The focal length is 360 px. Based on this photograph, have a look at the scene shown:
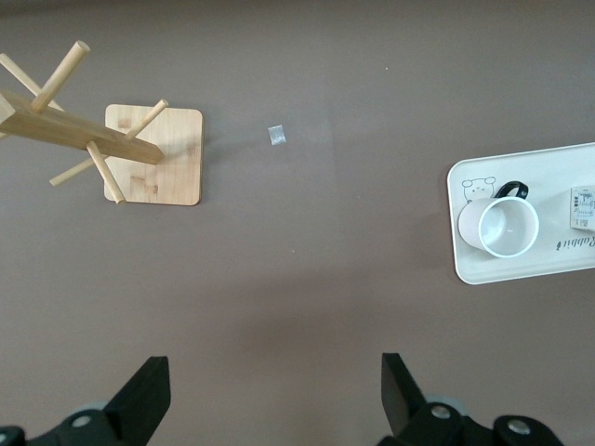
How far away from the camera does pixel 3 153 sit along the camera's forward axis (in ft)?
1.986

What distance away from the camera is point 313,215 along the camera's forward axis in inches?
24.59

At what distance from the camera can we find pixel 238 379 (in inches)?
25.48

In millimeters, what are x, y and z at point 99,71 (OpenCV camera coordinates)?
(-336, -261, 597)

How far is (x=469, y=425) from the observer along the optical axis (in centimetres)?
10.3

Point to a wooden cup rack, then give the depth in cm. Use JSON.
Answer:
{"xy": [153, 153], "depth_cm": 56.1}

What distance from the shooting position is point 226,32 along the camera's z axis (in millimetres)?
595

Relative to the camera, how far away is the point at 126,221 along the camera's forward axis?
620mm

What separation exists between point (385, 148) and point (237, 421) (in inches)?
21.92

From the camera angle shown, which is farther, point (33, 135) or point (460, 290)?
point (460, 290)

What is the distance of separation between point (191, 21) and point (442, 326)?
680 millimetres

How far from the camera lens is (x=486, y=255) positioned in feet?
2.084

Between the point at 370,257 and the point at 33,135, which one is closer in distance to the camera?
the point at 33,135

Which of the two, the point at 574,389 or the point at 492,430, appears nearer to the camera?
the point at 492,430

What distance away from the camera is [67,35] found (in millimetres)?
591

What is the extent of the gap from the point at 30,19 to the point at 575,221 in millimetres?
990

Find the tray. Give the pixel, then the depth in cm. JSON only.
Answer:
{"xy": [483, 270], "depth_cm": 63.7}

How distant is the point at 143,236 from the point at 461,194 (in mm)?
557

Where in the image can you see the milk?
(584, 207)

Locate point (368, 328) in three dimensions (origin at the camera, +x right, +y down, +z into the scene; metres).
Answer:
(0.122, 0.182, 0.644)
